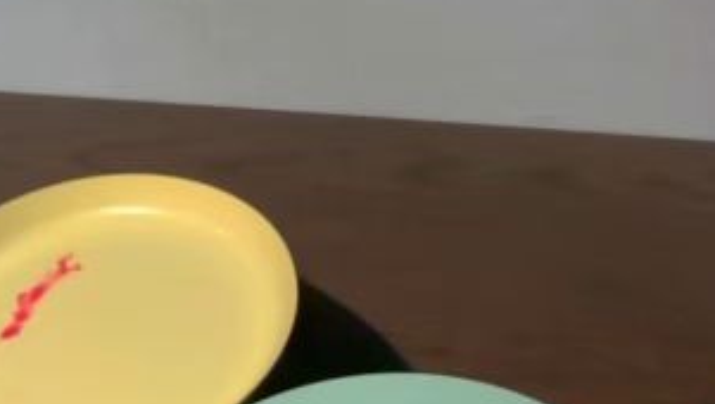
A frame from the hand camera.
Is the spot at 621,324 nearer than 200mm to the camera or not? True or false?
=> false
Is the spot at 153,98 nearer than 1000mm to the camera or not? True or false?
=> true
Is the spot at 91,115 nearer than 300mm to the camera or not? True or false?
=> false
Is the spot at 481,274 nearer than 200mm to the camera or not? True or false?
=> false
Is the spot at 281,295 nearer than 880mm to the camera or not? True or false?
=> true
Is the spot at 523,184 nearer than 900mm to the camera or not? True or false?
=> true
